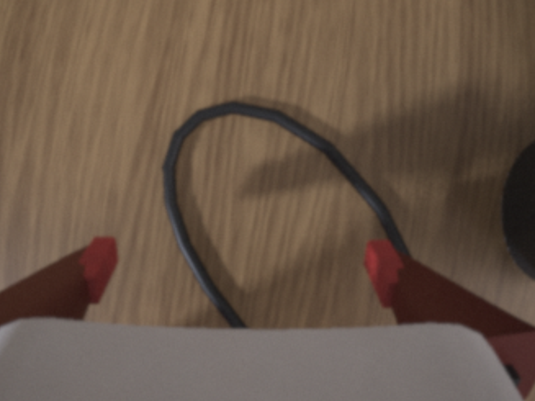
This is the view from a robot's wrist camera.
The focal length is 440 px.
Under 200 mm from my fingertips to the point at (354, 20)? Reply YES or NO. YES
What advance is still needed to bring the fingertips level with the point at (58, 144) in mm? 48 mm.
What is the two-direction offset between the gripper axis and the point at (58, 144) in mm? Slide 80 mm to the left and 23 mm up.
